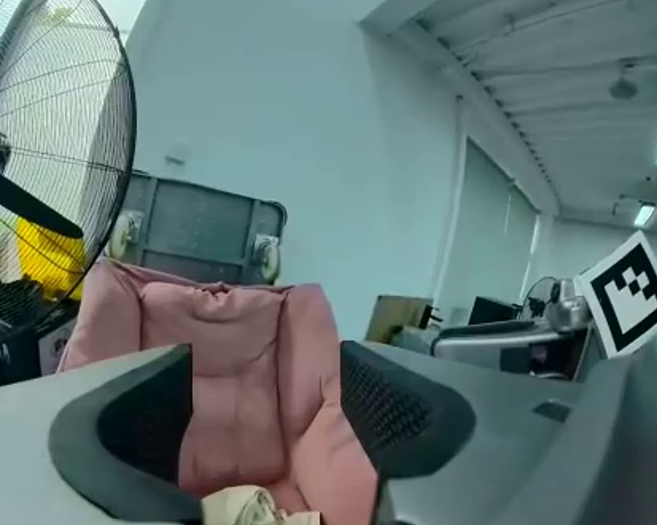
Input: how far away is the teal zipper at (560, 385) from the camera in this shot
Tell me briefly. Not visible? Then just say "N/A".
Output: N/A
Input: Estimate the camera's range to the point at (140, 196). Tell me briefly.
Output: Roughly 26.0 inches.
